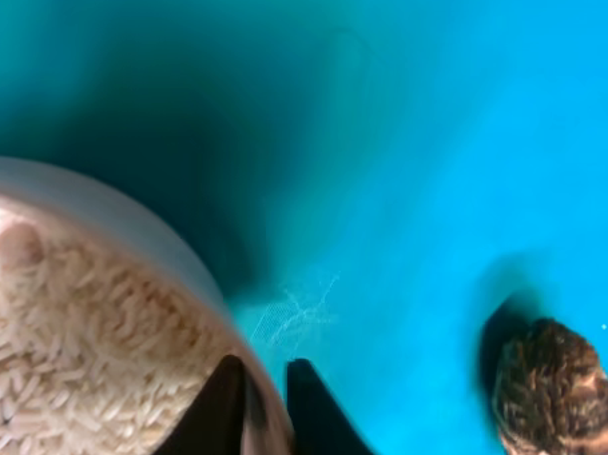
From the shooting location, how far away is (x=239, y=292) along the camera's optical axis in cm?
11.2

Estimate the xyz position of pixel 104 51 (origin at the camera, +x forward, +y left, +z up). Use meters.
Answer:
(0.084, 0.040, 0.036)

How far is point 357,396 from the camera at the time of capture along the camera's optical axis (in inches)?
5.24

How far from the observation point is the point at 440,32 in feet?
0.32

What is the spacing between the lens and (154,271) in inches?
3.62

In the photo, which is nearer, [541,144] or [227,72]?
[227,72]

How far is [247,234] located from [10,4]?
0.222 ft

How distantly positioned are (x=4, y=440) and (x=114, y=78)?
84 millimetres

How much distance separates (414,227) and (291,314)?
0.04 metres

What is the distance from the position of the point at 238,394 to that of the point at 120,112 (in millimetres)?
62

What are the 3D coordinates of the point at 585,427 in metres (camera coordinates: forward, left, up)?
(0.107, -0.066, -0.047)

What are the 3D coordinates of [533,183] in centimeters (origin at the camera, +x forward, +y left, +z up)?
(11.6, -5.9, 1.1)

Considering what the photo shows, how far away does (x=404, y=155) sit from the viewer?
106 millimetres

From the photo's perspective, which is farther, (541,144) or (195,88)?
(541,144)

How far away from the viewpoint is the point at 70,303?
0.09m

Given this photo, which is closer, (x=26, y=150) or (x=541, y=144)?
(x=26, y=150)

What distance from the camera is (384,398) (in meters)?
0.14

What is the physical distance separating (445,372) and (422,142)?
2.86 inches

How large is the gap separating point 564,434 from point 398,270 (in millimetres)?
54

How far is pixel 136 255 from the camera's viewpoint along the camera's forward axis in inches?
3.57

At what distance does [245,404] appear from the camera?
0.266 ft
